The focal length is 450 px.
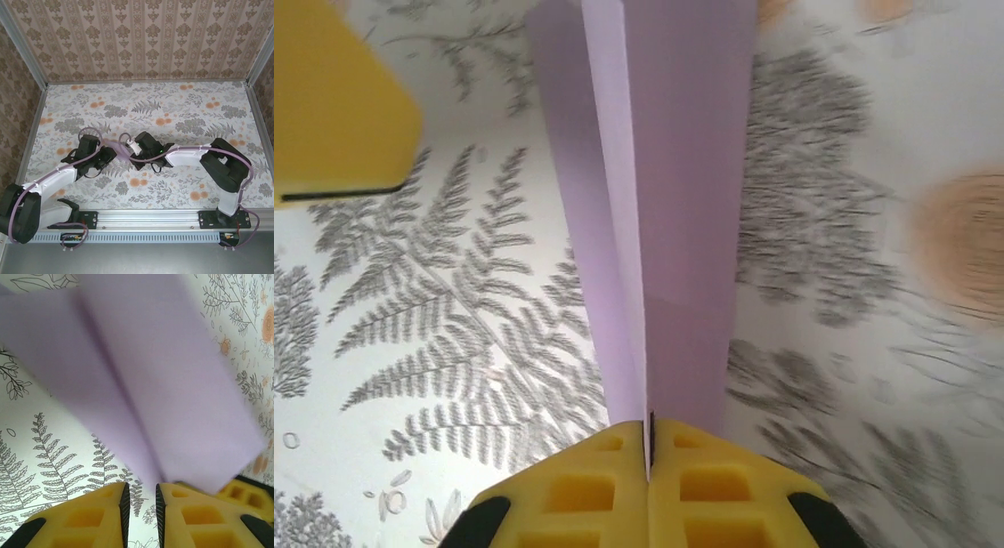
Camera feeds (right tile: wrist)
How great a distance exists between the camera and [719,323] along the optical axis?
0.393ft

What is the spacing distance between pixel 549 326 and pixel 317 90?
84mm

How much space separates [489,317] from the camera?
0.138m

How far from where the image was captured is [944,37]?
125 mm

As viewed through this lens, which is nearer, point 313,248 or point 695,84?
point 695,84

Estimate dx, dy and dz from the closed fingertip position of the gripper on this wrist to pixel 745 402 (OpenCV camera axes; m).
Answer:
(0.026, -0.002, 0.023)

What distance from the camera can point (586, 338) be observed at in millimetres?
129

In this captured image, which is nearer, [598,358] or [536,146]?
[598,358]

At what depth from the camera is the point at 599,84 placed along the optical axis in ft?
0.471

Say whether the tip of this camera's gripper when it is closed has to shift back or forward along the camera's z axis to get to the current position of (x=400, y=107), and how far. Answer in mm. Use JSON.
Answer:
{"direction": "back", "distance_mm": 18}

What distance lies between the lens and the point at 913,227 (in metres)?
0.116

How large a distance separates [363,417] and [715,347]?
113 mm

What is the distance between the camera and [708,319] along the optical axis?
11.8 cm

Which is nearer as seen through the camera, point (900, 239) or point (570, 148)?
point (900, 239)

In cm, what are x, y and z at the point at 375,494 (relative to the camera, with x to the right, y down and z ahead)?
(-8.1, 6.7, 13.3)

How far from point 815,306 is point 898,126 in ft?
0.185

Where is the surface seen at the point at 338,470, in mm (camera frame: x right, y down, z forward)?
(-95, 61, 138)

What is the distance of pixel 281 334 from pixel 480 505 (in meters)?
0.141

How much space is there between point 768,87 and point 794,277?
0.195 ft

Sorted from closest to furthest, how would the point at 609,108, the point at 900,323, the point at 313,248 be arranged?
the point at 900,323 < the point at 609,108 < the point at 313,248

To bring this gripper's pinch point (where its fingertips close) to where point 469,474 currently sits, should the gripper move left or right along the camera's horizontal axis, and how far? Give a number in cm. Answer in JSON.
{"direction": "left", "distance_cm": 5.1}

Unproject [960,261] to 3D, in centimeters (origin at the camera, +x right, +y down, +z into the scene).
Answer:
(8.1, -0.3, 11.2)

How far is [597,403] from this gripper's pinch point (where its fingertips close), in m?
0.034

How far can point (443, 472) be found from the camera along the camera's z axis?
0.427 feet

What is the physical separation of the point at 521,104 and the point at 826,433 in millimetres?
139

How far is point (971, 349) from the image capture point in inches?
4.21

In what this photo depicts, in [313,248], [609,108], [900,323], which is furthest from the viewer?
[313,248]
